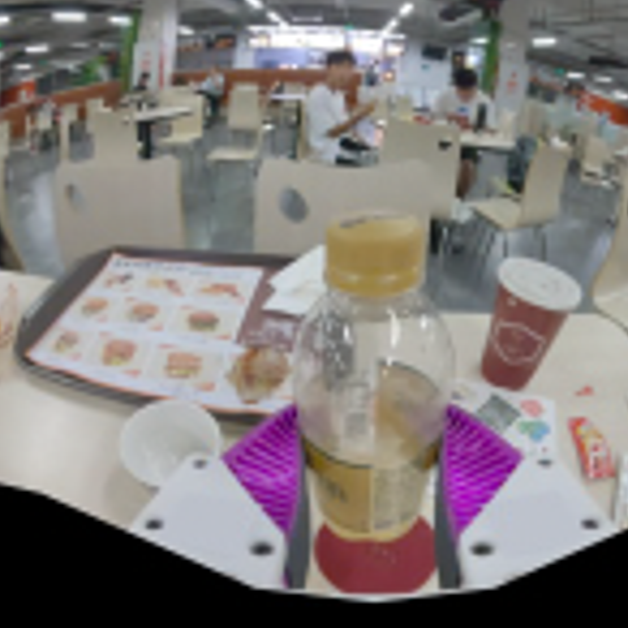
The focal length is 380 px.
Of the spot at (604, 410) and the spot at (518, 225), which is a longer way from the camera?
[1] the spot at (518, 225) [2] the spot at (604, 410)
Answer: 1
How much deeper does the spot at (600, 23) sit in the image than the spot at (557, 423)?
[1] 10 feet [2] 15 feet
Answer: 1
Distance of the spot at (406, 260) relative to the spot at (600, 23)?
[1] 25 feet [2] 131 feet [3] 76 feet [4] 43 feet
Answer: 1
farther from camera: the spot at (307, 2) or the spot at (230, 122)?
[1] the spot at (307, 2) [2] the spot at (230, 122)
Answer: 1
